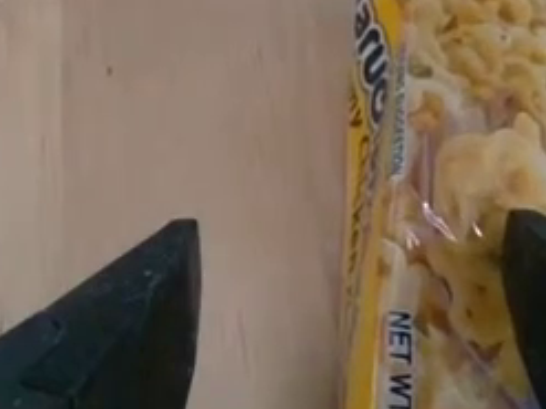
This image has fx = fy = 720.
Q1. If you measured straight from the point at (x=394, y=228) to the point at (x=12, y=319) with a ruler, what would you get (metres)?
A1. 0.063 meters.

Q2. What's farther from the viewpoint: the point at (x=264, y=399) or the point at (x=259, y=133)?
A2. The point at (x=259, y=133).

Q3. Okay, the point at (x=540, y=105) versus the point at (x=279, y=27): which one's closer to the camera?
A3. The point at (x=540, y=105).

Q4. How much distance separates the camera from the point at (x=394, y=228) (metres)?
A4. 0.107 meters.

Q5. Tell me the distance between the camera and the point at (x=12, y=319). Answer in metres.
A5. 0.118 meters.

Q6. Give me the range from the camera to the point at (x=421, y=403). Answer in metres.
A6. 0.100 meters.

